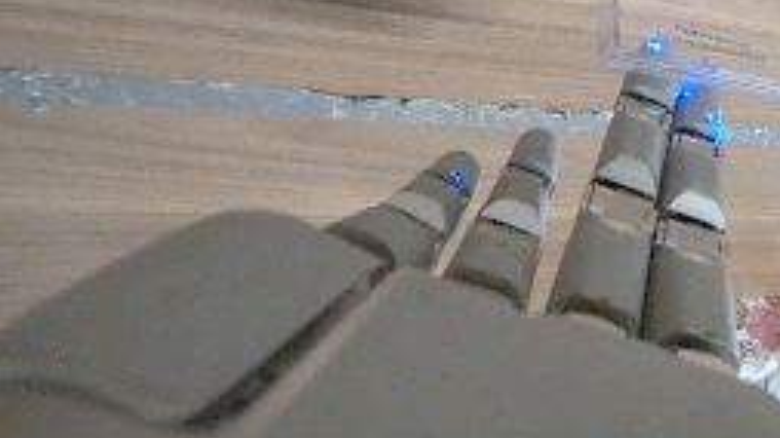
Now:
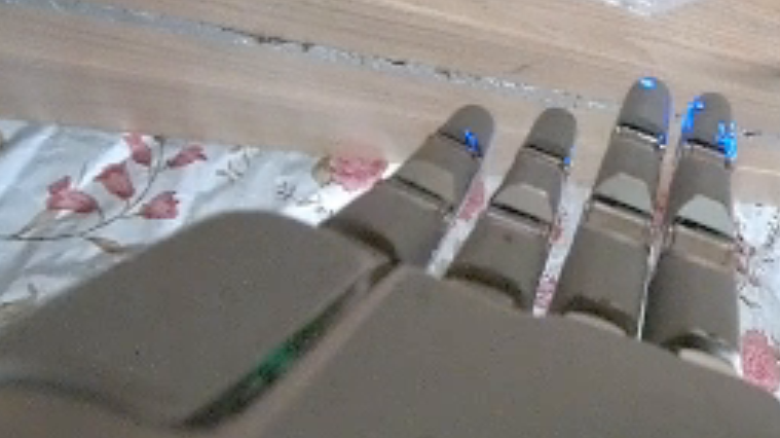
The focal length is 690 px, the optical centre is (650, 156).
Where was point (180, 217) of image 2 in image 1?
hidden
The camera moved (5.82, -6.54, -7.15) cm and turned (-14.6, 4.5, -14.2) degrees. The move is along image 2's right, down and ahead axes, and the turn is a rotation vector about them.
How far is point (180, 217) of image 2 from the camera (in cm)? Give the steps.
In image 1: hidden, so can't triangulate
Estimated depth ≈ 50.7 cm
